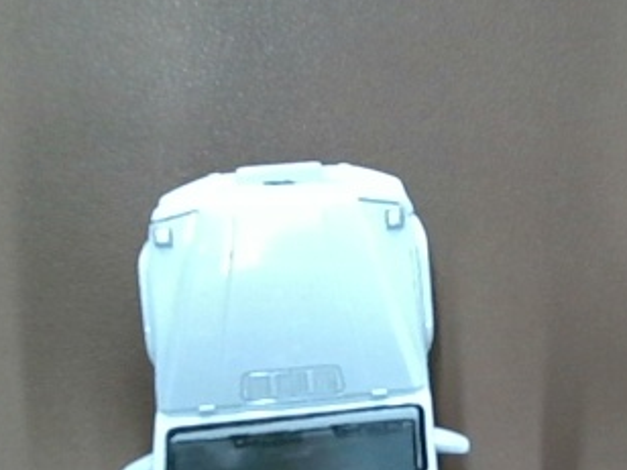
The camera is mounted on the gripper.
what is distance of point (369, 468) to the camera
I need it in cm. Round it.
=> 12 cm
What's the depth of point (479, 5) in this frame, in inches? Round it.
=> 6 in
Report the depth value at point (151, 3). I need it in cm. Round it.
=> 16 cm
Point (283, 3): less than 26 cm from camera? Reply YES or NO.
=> YES
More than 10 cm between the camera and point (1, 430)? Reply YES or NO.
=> YES
